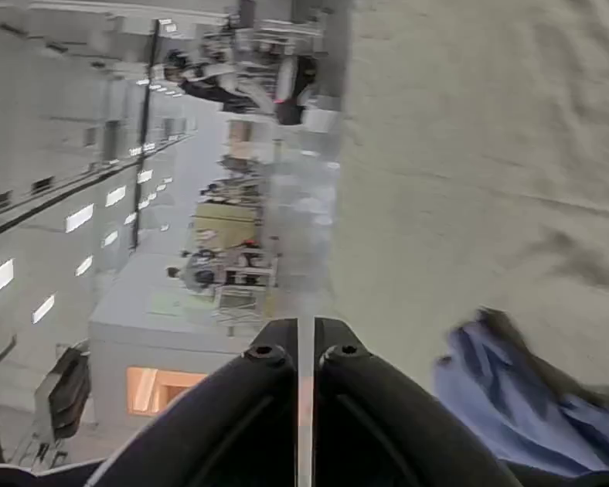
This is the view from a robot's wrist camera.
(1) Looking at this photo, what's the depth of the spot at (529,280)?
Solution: 40.1 centimeters
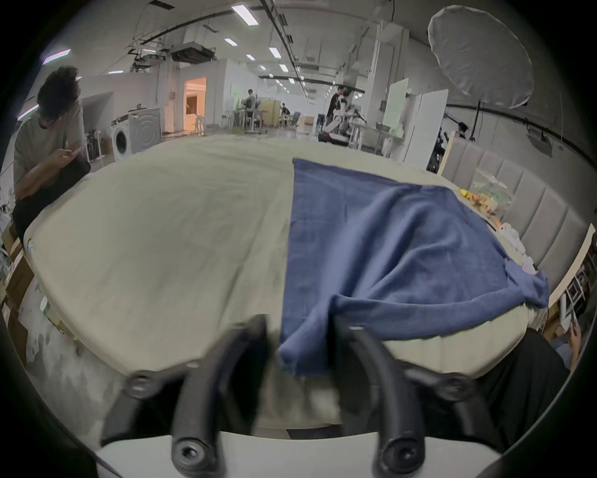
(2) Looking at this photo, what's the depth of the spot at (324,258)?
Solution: 18.5 centimeters
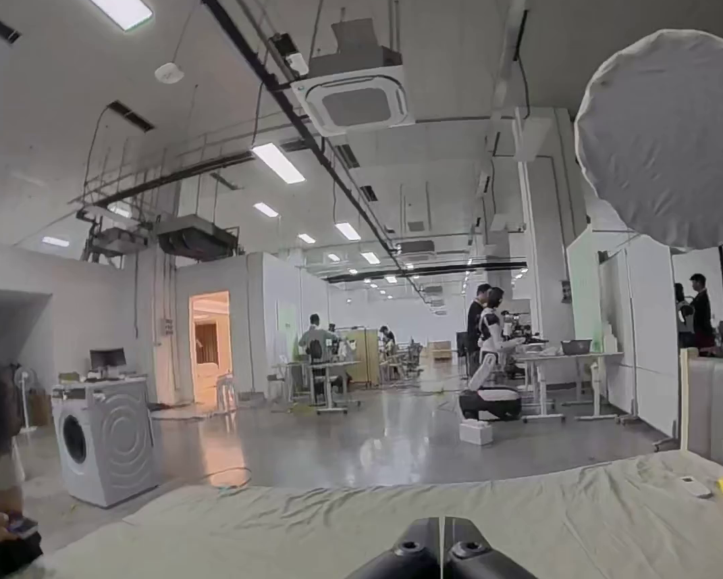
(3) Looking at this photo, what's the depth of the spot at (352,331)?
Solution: 737.0 centimeters
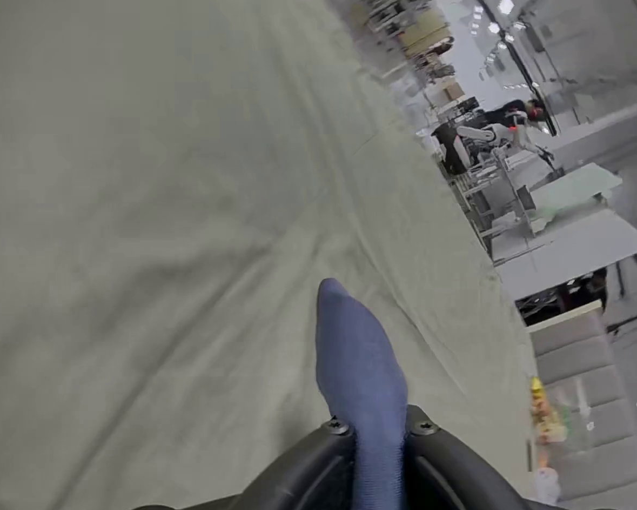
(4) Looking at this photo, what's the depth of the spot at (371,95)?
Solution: 76.5 centimeters
